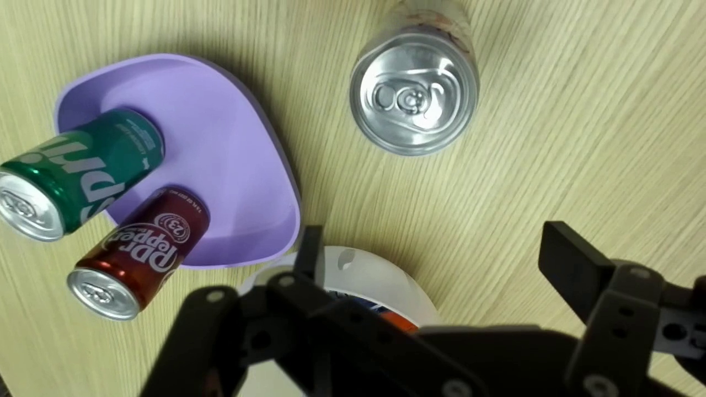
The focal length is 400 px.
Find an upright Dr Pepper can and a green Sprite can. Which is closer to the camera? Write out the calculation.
Upright Dr Pepper can: at (146, 248), depth ~ 29.8 cm
Green Sprite can: at (93, 166), depth ~ 26.8 cm
Compare the depths: 26.8 < 29.8
Closer: green Sprite can
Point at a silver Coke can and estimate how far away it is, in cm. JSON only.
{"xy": [413, 98], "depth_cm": 17.0}
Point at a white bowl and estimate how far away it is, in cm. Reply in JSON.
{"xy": [380, 269], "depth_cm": 29.6}
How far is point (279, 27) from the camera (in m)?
0.268
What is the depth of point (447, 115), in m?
0.172
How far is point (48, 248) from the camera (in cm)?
45.3
